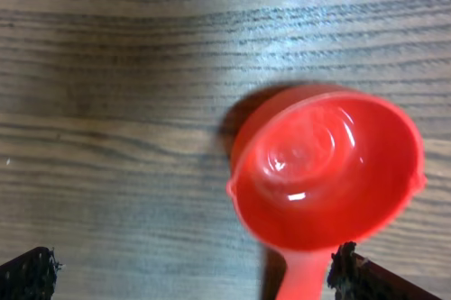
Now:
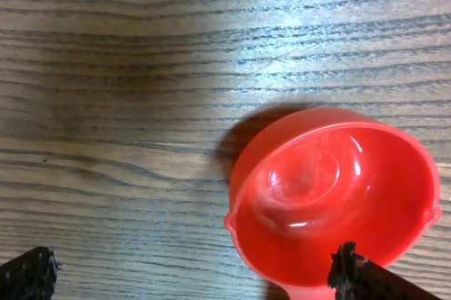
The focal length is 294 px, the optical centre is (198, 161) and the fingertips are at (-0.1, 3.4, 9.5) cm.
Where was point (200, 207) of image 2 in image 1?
[203, 181]
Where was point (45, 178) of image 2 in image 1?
[59, 153]
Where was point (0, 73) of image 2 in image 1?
[18, 53]
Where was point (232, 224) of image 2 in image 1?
[232, 191]
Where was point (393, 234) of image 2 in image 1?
[383, 203]
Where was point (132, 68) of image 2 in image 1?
[140, 48]
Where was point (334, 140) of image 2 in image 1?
[327, 114]
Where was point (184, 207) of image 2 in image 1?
[188, 181]
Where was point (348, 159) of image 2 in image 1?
[341, 133]
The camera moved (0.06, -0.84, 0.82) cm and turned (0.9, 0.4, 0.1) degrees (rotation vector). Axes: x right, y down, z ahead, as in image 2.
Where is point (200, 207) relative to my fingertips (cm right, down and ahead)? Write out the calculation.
Match in image 1: (203, 181)
Lens distortion: small
Without the rotation = (203, 181) rotated by (-0.9, -0.4, -0.1) degrees = (201, 186)
Shift in y = 186 − 207 = -21 px
Pixels from centre = 186 − 161 = 25 px
Depth = (focal length × move down − pixels from centre × move ahead) / shift = (294 × (-0.84) − 25 × 0.82) / (-21) = (-246.96 − 20.5) / (-21) = -267.46 / (-21) = 12.7 cm
Right of the camera = (x − centre x) × depth / focal length = (200 − 198) × 12.7 / 294 = 0.1 cm
Down from the camera = (y − centre y) × depth / focal length = (207 − 161) × 12.7 / 294 = 2.0 cm
Offset = (right, down, depth) − fingertips = (0.1, 2.0, 12.7) − (-0.1, 3.4, 9.5) = (0.2, -1.4, 3.2) cm
Would the fingertips close on that exact spot? no
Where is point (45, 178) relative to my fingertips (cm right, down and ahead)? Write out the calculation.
Match in image 1: (59, 153)
Lens distortion: small
Without the rotation = (59, 153) rotated by (-0.9, -0.4, -0.1) degrees = (57, 158)
Shift in y = 158 − 178 = -20 px
Pixels from centre = 158 − 161 = -3 px
Depth = (focal length × move down − pixels from centre × move ahead) / shift = (294 × (-0.84) − (-3) × 0.82) / (-20) = (-246.96 − (-2.46)) / (-20) = -244.5 / (-20) = 12.2 cm
Right of the camera = (x − centre x) × depth / focal length = (45 − 198) × 12.2 / 294 = -6.3 cm
Down from the camera = (y − centre y) × depth / focal length = (178 − 161) × 12.2 / 294 = 0.7 cm
Offset = (right, down, depth) − fingertips = (-6.3, 0.7, 12.2) − (-0.1, 3.4, 9.5) = (-6.2, -2.7, 2.7) cm
Would the fingertips close on that exact spot? no
